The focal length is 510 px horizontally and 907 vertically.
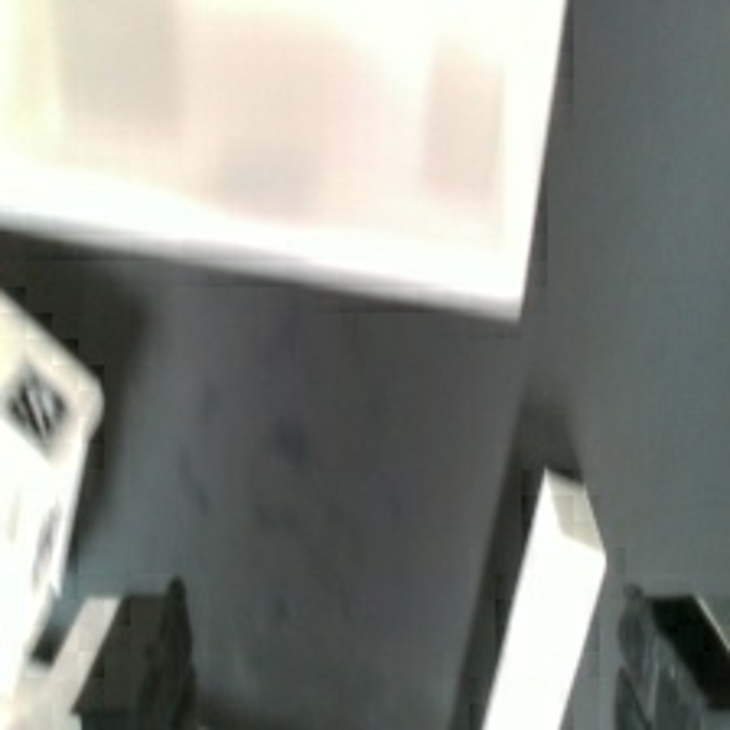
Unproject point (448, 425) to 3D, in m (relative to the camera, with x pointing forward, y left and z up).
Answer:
(0.254, -0.039, -0.018)

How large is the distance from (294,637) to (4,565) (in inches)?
5.56

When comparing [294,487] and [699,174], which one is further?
[294,487]

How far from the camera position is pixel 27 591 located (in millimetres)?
251

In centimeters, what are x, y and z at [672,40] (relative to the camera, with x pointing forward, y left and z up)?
(20.5, -12.0, 7.1)

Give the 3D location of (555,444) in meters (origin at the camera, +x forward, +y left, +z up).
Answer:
(0.253, -0.091, -0.024)

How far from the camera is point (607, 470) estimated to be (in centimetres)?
25.5

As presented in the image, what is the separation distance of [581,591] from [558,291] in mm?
78

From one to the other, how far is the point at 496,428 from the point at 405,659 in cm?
9.6

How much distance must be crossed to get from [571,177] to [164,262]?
18.5cm

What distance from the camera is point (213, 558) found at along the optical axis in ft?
0.931

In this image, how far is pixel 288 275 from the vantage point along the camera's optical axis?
9.46 inches

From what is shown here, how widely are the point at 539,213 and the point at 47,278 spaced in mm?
231

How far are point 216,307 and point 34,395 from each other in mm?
84

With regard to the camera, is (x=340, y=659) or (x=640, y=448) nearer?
(x=640, y=448)

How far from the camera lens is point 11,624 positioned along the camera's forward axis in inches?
9.74

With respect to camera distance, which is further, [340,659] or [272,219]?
[340,659]

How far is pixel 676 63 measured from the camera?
0.207 m

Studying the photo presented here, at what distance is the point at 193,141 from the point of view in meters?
0.227

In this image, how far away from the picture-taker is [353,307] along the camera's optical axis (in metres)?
0.242

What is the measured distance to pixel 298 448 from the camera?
0.863 feet
